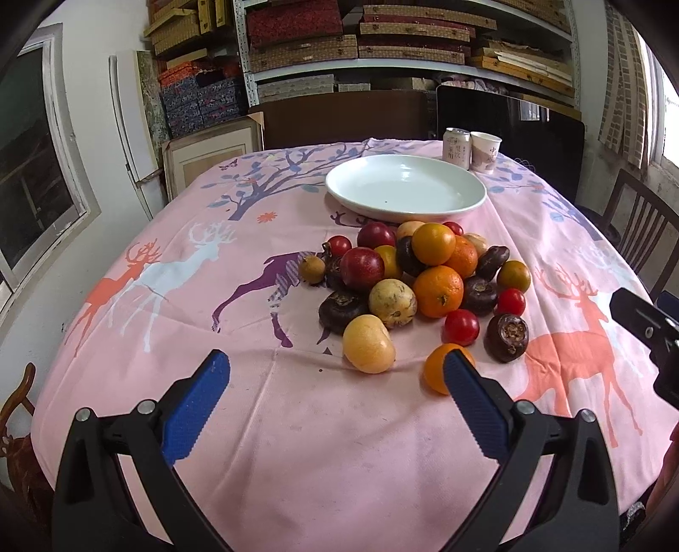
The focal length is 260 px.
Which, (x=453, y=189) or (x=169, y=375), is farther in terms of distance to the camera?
(x=453, y=189)

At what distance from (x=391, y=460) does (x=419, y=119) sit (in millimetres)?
1358

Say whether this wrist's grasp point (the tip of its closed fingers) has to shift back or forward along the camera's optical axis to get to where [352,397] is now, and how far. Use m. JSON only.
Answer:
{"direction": "forward", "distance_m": 0.046}

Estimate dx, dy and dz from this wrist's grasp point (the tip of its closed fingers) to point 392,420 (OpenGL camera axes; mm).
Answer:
(39, -61, -27)

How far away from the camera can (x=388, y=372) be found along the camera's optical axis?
18.9cm

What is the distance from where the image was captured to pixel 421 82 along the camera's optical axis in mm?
1012

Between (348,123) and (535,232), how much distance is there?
43.51 inches

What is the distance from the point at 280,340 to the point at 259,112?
4.202ft

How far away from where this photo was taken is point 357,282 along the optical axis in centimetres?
21.9

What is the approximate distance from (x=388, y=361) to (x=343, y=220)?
0.762 ft

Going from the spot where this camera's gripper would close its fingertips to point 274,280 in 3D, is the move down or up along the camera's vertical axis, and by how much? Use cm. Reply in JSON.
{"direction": "up", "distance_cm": 3.4}

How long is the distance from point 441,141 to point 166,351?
2.690ft

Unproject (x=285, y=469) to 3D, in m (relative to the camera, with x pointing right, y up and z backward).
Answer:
(-0.033, -0.124, -0.136)

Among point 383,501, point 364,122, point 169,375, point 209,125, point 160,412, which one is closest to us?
point 160,412

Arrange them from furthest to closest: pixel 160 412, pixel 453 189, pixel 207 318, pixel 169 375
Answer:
1. pixel 453 189
2. pixel 207 318
3. pixel 169 375
4. pixel 160 412

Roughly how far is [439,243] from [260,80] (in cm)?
137.5

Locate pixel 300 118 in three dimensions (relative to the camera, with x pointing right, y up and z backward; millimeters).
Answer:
(-177, 808, -1119)

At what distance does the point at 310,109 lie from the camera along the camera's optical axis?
1.092m

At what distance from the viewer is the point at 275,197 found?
442 mm

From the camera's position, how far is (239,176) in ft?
1.857

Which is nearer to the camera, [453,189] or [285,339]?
[285,339]

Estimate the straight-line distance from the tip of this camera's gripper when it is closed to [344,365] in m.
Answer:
0.074

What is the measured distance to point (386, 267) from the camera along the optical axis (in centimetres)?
24.3

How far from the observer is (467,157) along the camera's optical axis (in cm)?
46.9

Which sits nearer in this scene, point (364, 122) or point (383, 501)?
point (383, 501)

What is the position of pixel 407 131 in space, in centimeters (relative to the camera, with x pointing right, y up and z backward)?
(35.5, 73.6, -111.5)

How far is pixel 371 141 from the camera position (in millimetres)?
670
